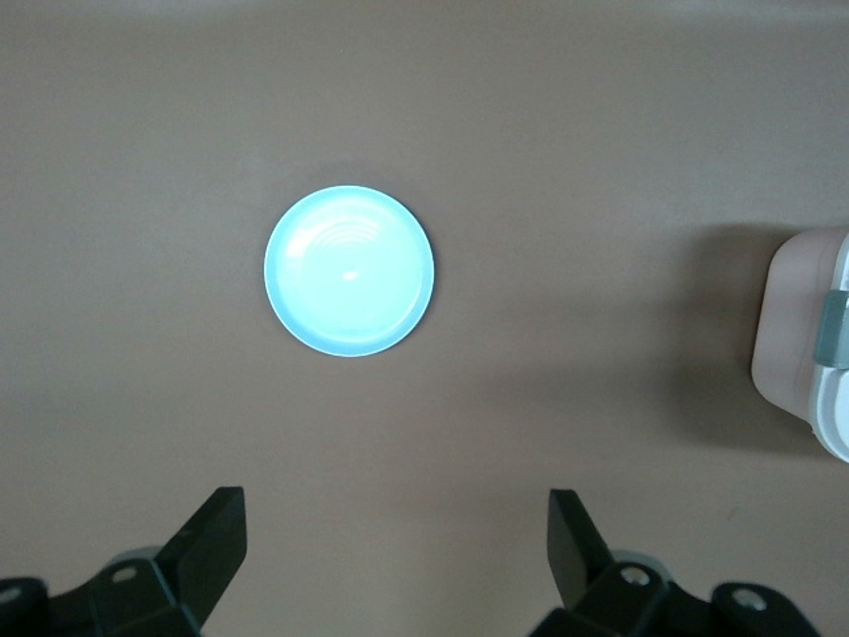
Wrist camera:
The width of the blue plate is 184 millimetres.
